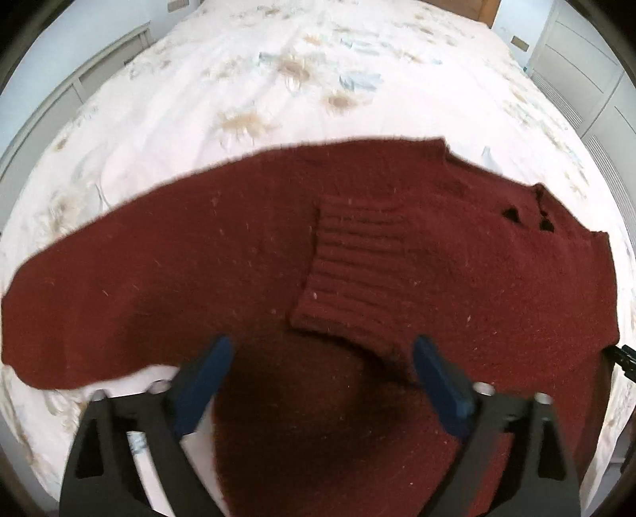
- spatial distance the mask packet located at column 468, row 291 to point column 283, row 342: not found
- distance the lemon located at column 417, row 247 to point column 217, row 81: no lemon in view
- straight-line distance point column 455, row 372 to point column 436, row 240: 8.5 cm
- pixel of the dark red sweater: column 247, row 255
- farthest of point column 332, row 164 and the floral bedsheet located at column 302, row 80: the floral bedsheet located at column 302, row 80
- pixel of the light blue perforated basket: light blue perforated basket not visible
